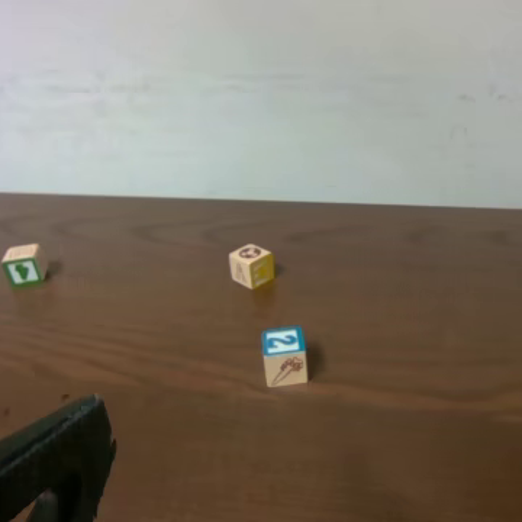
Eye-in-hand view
Would a 5.6 cm slot accommodate the cube at (x=251, y=258) widthwise?
(A) No
(B) Yes
Answer: (B)
Give me the longest visible dimension of the block at (x=283, y=340).
(A) 8.3 cm
(B) 4.0 cm
(C) 17.1 cm
Answer: (B)
will need to grip the block at (x=283, y=340), how wide is it
(A) 1.5 cm
(B) 0.8 cm
(C) 2.8 cm
Answer: (C)
